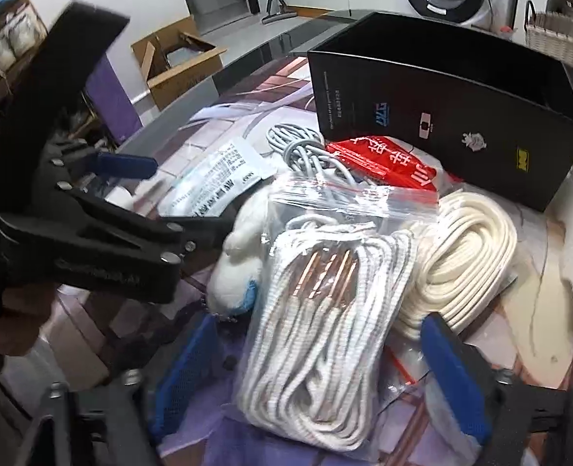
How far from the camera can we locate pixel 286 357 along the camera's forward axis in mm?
107

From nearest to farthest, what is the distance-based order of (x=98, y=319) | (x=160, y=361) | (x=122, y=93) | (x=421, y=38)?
(x=160, y=361) → (x=98, y=319) → (x=421, y=38) → (x=122, y=93)

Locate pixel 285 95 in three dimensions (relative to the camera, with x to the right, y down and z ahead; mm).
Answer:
(-4, -136, 275)

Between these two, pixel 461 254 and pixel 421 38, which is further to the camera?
pixel 421 38

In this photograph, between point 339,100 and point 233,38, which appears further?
point 233,38

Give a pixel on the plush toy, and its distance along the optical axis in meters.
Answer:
(241, 252), 0.139 meters

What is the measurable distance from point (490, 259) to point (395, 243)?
5.4cm

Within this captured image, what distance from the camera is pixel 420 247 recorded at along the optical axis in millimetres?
123

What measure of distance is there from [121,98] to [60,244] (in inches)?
46.98

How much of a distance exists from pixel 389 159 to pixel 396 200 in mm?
25

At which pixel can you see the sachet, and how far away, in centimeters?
[217,183], 17.9 centimeters

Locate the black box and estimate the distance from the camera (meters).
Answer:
[445, 119], 0.147 meters

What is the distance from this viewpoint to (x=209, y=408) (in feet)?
0.424

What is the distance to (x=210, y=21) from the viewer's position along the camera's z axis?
186.4 cm

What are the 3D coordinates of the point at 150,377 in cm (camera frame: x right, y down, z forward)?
(-4.0, 4.0, 7.2)

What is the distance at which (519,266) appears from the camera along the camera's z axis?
0.433ft

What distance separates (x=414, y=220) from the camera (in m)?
0.125

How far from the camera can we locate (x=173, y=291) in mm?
112

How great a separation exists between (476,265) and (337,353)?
0.250 feet

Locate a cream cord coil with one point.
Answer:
[465,252]

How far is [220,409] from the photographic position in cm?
12.8
